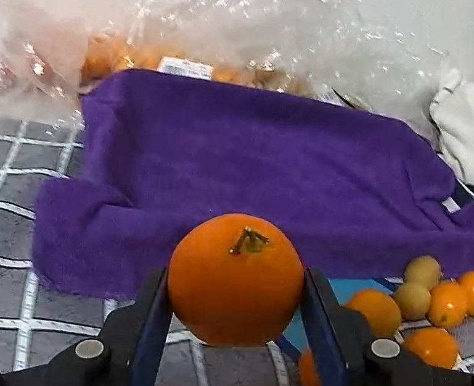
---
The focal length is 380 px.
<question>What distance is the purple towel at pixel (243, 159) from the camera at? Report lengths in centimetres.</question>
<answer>32.4</answer>
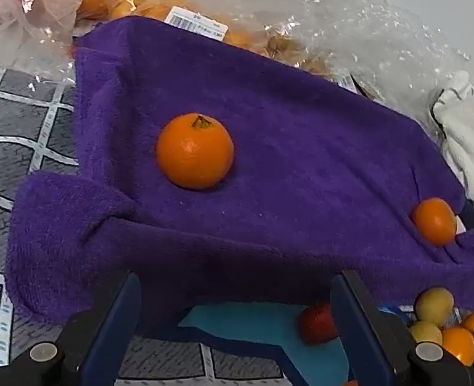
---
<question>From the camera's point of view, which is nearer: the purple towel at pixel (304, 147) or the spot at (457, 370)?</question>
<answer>spot at (457, 370)</answer>
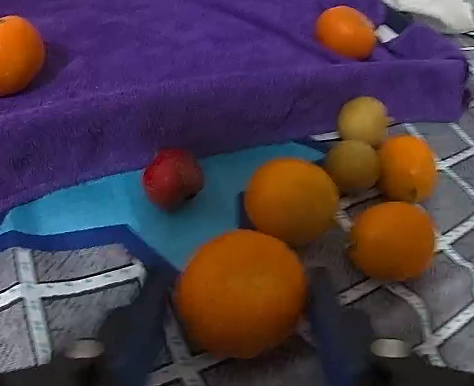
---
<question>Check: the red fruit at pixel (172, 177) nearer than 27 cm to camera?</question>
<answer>yes</answer>
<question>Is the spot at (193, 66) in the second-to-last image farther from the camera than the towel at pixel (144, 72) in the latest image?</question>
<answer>yes</answer>
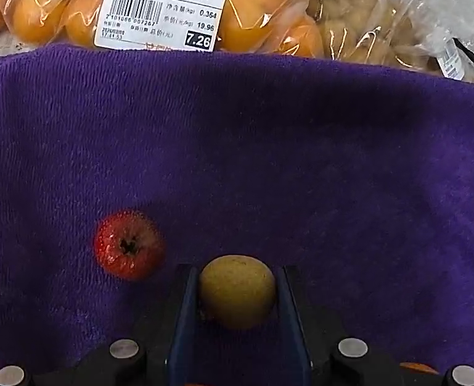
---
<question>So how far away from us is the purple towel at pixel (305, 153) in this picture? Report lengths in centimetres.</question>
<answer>16.5</answer>
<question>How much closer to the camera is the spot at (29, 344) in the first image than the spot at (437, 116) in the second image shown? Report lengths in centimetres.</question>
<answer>34.0</answer>
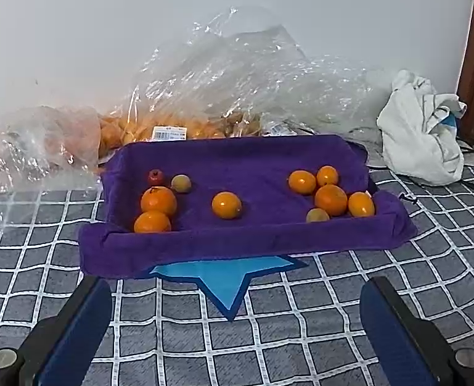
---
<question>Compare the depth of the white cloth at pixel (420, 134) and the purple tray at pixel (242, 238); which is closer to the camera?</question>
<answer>purple tray</answer>
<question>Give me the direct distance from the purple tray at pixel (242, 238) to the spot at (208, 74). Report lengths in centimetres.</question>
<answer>33.9</answer>
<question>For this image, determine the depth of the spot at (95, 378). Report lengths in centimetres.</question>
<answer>27.8</answer>
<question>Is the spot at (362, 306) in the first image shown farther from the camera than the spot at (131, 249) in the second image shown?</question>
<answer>yes</answer>
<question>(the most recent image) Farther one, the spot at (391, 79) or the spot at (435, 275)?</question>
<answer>spot at (391, 79)</answer>
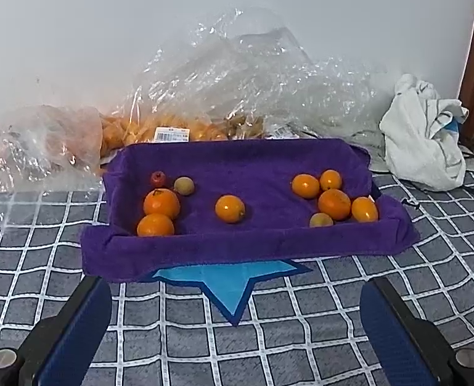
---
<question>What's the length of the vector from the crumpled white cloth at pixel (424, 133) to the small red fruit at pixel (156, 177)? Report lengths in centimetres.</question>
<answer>40.2</answer>
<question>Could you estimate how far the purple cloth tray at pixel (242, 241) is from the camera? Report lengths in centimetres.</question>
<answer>39.4</answer>
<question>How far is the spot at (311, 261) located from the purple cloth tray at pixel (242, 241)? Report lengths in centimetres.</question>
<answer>8.4</answer>
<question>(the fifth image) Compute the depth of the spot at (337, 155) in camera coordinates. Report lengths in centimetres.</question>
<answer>56.3</answer>
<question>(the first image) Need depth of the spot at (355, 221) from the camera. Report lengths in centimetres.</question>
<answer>29.5</answer>
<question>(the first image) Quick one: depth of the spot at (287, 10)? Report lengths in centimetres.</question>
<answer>44.4</answer>
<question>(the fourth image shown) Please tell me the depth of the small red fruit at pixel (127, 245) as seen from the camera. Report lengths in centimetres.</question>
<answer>11.3</answer>
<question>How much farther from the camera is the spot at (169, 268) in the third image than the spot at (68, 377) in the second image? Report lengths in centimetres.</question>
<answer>6.6</answer>
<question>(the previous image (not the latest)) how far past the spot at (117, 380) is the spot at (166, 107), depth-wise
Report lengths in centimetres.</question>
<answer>34.2</answer>
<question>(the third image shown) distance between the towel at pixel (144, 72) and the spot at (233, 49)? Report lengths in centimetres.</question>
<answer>6.2</answer>
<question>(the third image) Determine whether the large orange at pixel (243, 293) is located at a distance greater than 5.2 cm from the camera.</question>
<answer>yes</answer>
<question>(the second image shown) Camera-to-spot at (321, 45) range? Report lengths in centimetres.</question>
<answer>39.4</answer>
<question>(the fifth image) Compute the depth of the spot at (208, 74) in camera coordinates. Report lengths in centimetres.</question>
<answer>62.2</answer>
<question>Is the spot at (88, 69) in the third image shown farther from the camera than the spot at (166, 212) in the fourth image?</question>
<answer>yes</answer>
